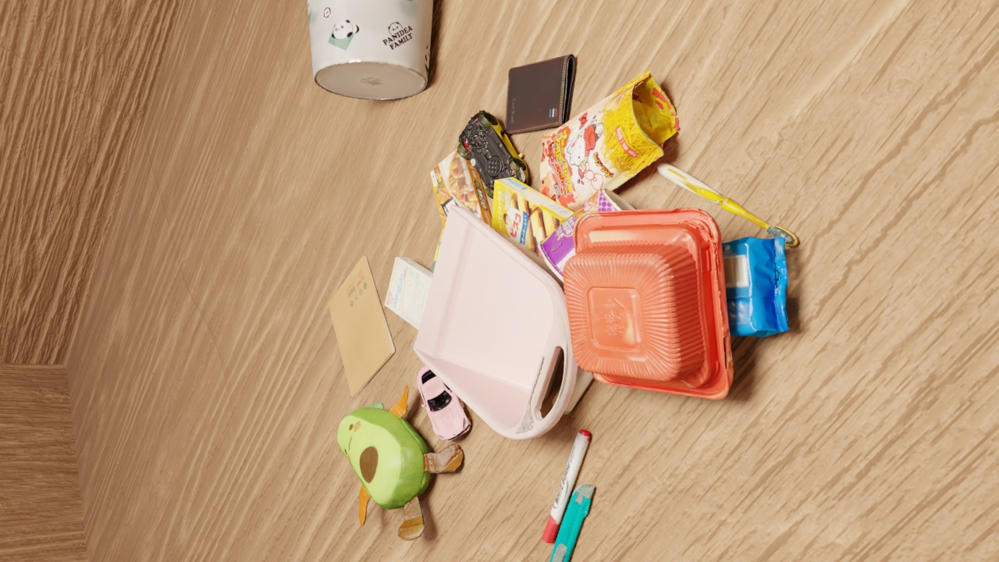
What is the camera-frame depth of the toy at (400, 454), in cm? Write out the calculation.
Opposite edges: (407, 387), (407, 539)
Physical size parallel to the image plane ~ 22.9 cm
Size in the image = 539 - 387 = 152 px
Focal length ~ 720 px
Distance = focal length * physical size / size in the image = 720 * 22.9 / 152 = 108.5 cm
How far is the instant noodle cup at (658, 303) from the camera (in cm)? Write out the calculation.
Opposite edges: (650, 210), (650, 390)
Physical size parallel to the image plane ~ 17.3 cm
Size in the image = 390 - 210 = 180 px
Distance = focal length * physical size / size in the image = 720 * 17.3 / 180 = 69.2 cm
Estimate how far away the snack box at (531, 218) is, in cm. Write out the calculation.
Opposite edges: (494, 181), (564, 221)
Physical size parallel to the image plane ~ 10.3 cm
Size in the image = sqrt((564 - 494)**2 + (221 - 181)**2) = 81 px
Distance = focal length * physical size / size in the image = 720 * 10.3 / 81 = 91.6 cm
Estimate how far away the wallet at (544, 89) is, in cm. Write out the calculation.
Opposite edges: (539, 61), (539, 130)
Physical size parallel to the image plane ~ 9.4 cm
Size in the image = 130 - 61 = 69 px
Distance = focal length * physical size / size in the image = 720 * 9.4 / 69 = 98.1 cm
